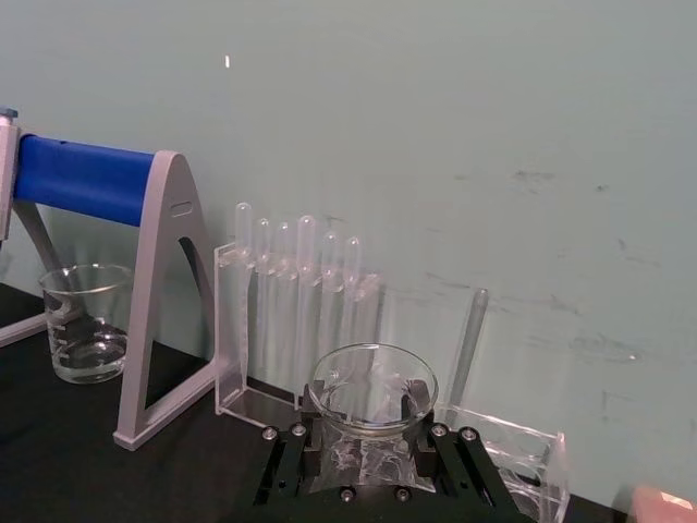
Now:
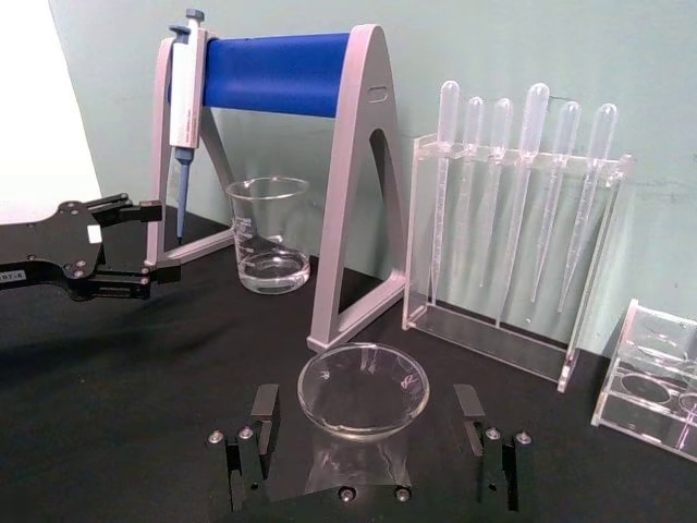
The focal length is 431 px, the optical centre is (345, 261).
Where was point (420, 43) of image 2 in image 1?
[230, 159]
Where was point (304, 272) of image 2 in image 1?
[126, 359]
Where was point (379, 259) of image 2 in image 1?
[205, 342]
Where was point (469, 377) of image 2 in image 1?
hidden
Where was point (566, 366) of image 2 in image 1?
hidden
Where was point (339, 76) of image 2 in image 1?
[143, 192]
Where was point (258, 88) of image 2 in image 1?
[71, 190]
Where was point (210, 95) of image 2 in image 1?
[22, 188]
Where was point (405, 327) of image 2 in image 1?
[218, 412]
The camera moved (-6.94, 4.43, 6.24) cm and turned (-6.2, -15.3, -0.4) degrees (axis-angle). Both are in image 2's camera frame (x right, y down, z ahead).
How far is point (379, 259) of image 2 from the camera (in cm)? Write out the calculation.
Match in image 1: (205, 342)
Lens distortion: small
With the camera's turn undone = (205, 342) rotated by (6.2, 15.3, 0.4) degrees = (325, 291)
Disparity in x = 325 - 379 = -54 px
Pixels from centre = 325 - 345 = -20 px
Depth = (focal length · move right - pixels from centre · move ahead) / disparity = (431 · (-6.94) - (-20) · 6.24) / (-54) = (-2991.14 - (-124.8)) / (-54) = -2866.34 / (-54) = 53.1 cm
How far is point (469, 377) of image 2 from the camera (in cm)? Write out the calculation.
Match in image 1: hidden, so can't triangulate
Depth ≈ 36.3 cm
